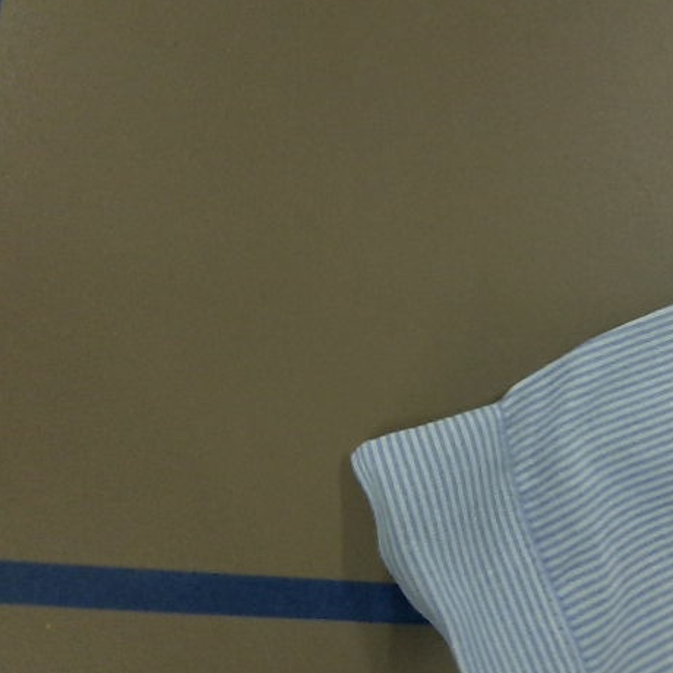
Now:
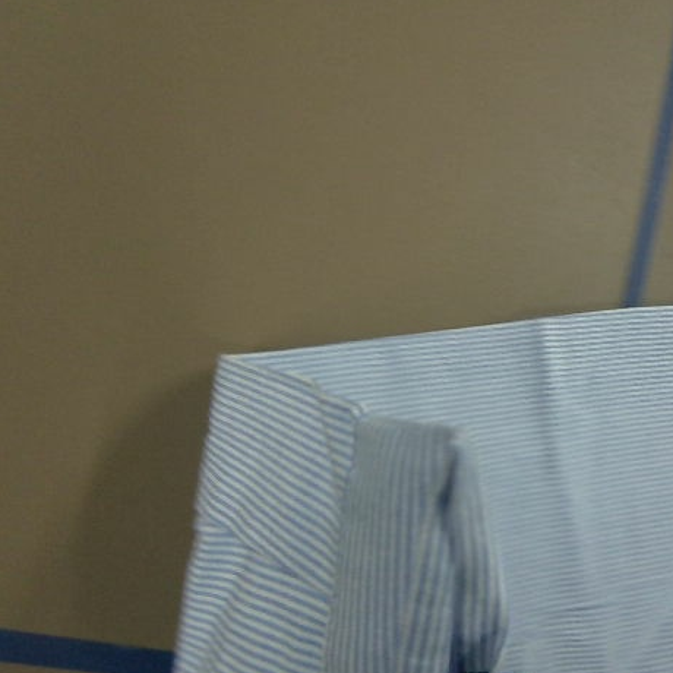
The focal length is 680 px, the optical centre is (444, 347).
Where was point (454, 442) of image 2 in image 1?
moved
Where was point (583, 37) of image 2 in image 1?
out of view
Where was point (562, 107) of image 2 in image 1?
out of view
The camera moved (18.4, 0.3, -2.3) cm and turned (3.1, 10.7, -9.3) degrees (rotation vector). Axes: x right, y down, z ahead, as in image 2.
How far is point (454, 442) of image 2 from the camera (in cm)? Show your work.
Same point in image 1: it moved, so can't triangulate
Estimated depth ≈ 18.9 cm
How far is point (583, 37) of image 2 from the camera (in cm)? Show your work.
Same point in image 1: out of view, so can't triangulate
Estimated depth ≈ 33.6 cm
